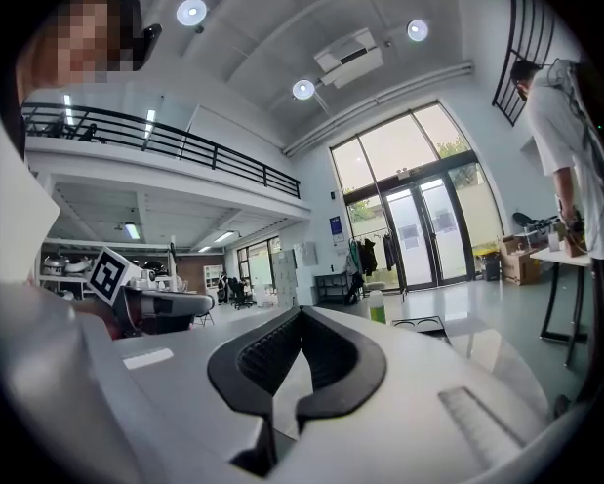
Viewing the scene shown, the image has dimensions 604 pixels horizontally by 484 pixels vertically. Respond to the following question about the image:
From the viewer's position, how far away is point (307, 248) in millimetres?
3990

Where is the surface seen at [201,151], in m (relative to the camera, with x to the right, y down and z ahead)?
(-2.036, -1.804, 2.322)

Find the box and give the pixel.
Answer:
[419, 327]

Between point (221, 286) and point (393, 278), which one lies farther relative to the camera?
point (221, 286)

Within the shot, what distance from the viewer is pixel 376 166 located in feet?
11.150

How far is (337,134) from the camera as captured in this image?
12.212ft

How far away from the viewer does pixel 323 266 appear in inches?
155.73

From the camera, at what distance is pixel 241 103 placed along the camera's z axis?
3.154 m

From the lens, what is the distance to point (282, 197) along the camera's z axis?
3.481m

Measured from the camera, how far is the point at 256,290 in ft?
17.737

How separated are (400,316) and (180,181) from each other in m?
4.053

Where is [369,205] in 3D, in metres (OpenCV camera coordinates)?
(1.743, -0.938, 3.534)

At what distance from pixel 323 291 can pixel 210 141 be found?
14.597 ft

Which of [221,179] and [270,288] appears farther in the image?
[270,288]

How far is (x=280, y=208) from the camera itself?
135.42 inches

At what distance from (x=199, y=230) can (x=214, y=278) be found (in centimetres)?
305.9

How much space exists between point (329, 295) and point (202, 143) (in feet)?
15.045

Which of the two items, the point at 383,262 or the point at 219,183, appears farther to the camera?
the point at 383,262
